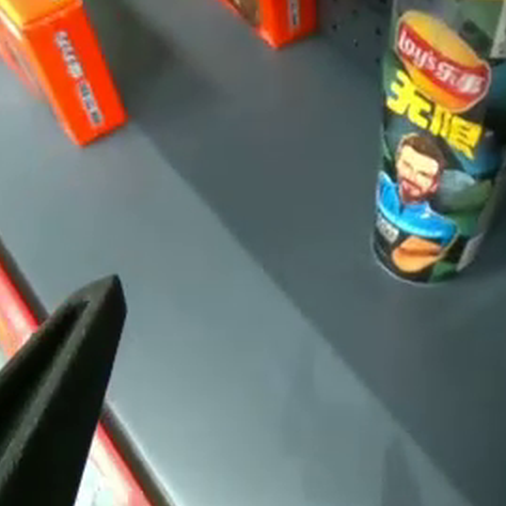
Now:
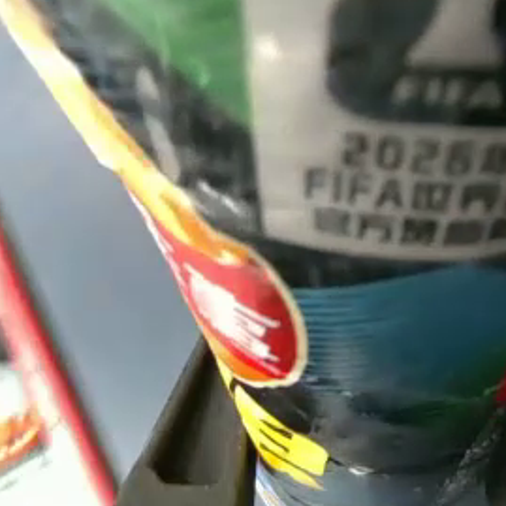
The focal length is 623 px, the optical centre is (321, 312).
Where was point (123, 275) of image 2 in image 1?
[79, 234]
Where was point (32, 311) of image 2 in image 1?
[4, 272]
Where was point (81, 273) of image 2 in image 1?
[42, 236]
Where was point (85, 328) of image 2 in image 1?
[52, 282]
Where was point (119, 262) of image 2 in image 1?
[74, 222]
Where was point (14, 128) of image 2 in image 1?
out of view
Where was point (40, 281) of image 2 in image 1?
[6, 246]
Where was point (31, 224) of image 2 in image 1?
out of view
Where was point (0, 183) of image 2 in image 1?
out of view
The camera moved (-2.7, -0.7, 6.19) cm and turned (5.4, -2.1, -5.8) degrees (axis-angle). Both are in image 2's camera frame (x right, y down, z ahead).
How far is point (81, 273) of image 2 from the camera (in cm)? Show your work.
Same point in image 1: (42, 236)
Lens distortion: small
Corrected for the turn = (42, 236) rotated by (-5.4, 2.1, 5.8) degrees = (77, 270)
Shift in x = 77 - 81 = -4 px, too small to triangulate
Estimated depth ≈ 36.3 cm
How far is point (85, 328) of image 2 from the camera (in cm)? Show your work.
Same point in image 1: (52, 282)
Lens distortion: small
Corrected for the turn = (52, 282) rotated by (-5.4, 2.1, 5.8) degrees = (81, 315)
Shift in y = 315 - 328 = -13 px
Pixels from centre = 315 - 312 = 3 px
Depth = (focal length · move down - pixels from centre · move ahead) / shift = (623 · (-0.7) - 3 · 6.19) / (-13) = (-436.1 - 18.57) / (-13) = -454.67 / (-13) = 35.0 cm
